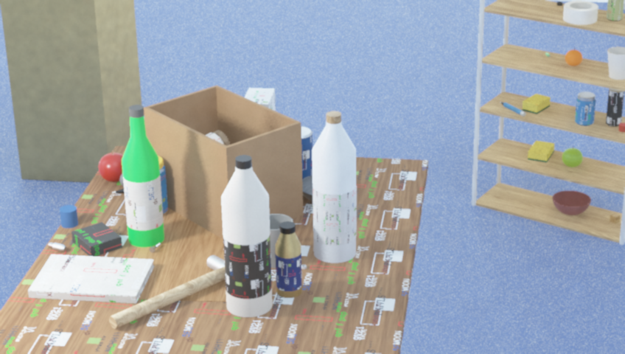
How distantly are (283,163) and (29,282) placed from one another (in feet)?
1.910

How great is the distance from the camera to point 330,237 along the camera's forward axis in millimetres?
2609

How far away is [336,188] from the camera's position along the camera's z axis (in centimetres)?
256.1

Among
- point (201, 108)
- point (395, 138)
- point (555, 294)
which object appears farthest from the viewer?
point (395, 138)

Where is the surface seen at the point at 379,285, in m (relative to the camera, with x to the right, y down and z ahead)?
(0.134, 0.214, 2.548)

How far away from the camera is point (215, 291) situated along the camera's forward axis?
2.532 metres

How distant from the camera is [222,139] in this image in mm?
2884

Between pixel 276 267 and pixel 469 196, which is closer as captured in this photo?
pixel 276 267

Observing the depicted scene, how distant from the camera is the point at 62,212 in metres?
2.776

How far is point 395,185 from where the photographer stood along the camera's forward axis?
9.715 ft

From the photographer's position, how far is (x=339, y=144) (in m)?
2.537

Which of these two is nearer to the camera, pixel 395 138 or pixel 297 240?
pixel 297 240

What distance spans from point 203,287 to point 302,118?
310.3 centimetres

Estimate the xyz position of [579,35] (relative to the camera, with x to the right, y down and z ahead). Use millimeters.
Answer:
(1358, -721, 6536)

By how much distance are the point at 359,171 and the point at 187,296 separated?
0.678 meters

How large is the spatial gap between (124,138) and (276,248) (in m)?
2.790

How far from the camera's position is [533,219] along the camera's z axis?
15.336ft

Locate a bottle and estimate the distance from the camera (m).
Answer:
[334,193], 2.566 m
